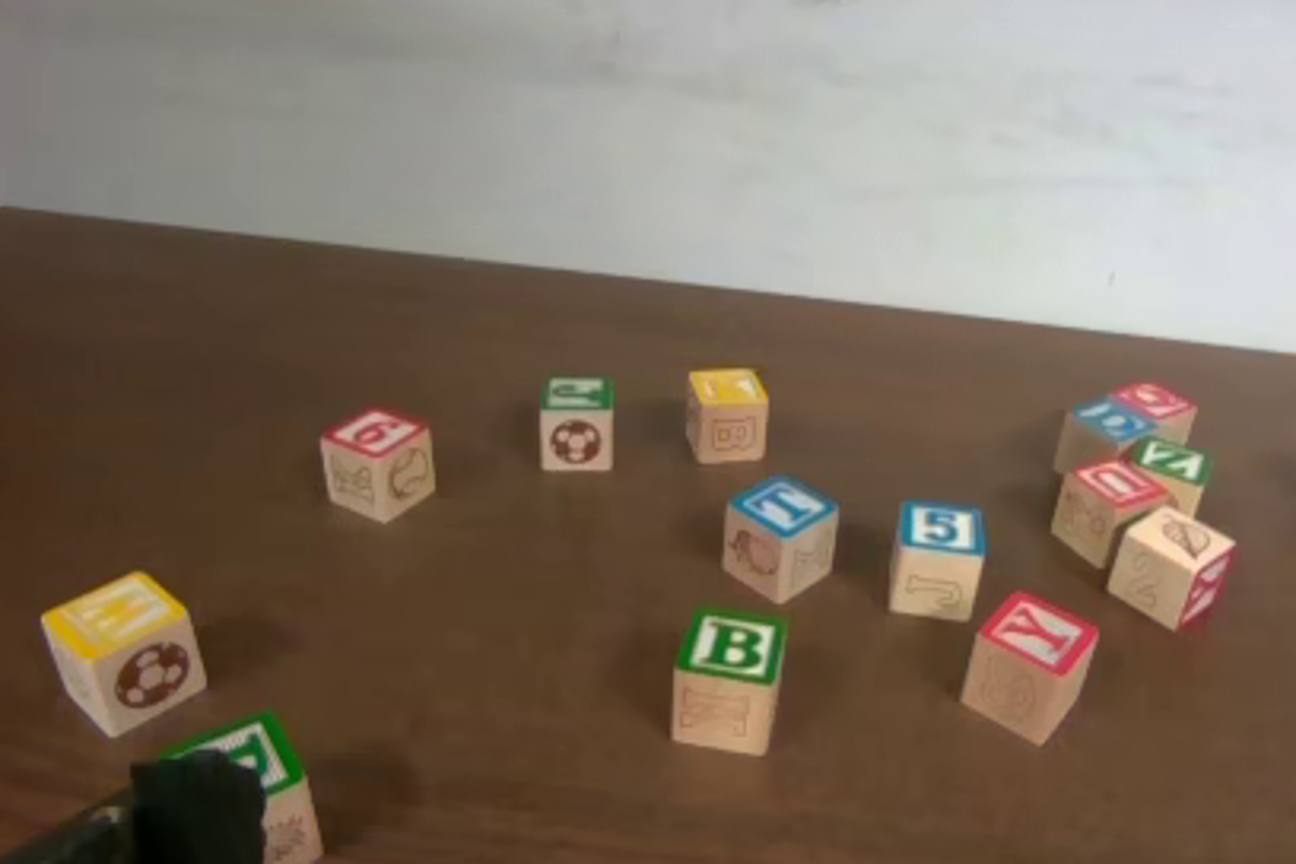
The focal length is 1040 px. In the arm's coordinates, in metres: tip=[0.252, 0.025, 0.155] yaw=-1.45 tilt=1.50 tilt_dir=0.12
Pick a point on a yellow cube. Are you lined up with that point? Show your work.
Yellow cube: pixel (122, 649)
Spot straight below the gripper: below the picture
Error right in the picture ≈ -0.177 m
Error up in the picture ≈ 0.159 m
Picture right, in the arm's axes = (cos(yaw), sin(yaw)) = (cos(-1.45), sin(-1.45)) = (0.121, -0.993)
Picture up, in the arm's axes = (-sin(yaw), cos(yaw)) = (0.993, 0.121)
Move = error right · picture right + error up · picture up = -0.177 · (0.121, -0.993) + 0.159 · (0.993, 0.121) = (0.136, 0.195) m
Goal = tip + move = (0.252, 0.025) + (0.136, 0.195) = (0.388, 0.220) m
Distance to move = √(0.136² + 0.195²) = 0.238 m
Lined up (within 0.02 m)? 0.238 ≥ 0.02, so no
